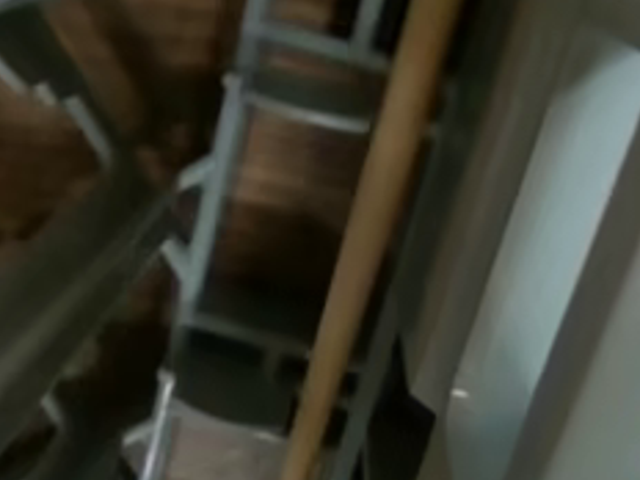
distance camera the spot at pixel (144, 376)
I need it in millimetres. -> 179
Give me the range from the camera to the spot at pixel (280, 9). I need it in millimetres. -> 151
Distance between the spot at pixel (624, 313) and the spot at pixel (34, 202) please
I need it in millimetres. -> 130
distance camera the spot at pixel (624, 313)
I need it in millimetres. -> 66
